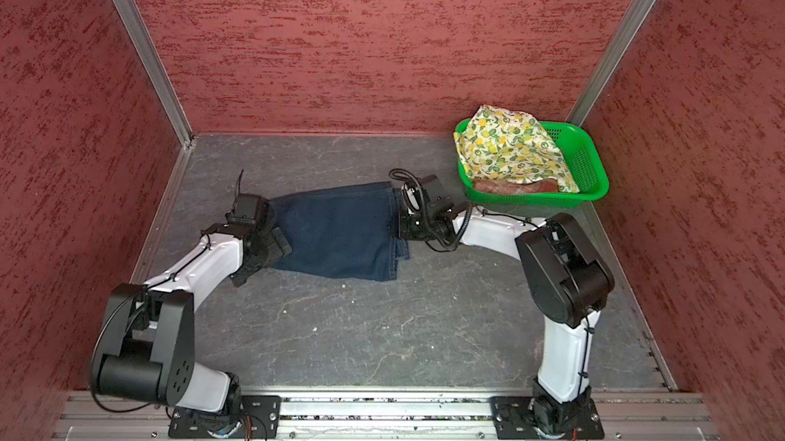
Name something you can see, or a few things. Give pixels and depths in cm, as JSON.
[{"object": "yellow floral skirt", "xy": [500, 145], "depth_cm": 114.8}]
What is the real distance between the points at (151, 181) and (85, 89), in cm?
32.3
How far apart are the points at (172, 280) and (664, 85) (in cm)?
104.8
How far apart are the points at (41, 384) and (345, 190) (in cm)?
73.9
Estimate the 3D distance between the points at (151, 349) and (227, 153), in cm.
80.7
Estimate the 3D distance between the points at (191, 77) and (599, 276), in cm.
105.7
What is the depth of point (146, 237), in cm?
105.8
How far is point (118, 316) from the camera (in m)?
0.451
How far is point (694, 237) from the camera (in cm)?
79.9
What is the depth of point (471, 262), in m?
0.973
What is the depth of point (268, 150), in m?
1.206
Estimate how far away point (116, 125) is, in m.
0.925
